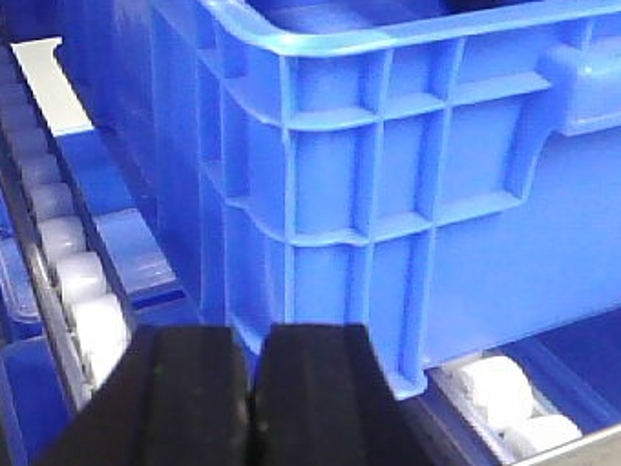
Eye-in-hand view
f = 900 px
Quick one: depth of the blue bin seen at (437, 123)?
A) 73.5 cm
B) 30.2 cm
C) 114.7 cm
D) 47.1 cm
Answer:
B) 30.2 cm
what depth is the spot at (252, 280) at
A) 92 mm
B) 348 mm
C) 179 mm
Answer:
B) 348 mm
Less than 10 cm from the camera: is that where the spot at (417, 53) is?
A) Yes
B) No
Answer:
B) No
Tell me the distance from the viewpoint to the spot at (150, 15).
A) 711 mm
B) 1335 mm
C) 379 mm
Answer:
C) 379 mm
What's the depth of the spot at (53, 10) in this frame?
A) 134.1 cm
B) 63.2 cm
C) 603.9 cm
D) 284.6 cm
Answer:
B) 63.2 cm
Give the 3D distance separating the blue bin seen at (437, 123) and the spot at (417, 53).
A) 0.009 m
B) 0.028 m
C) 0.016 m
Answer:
B) 0.028 m
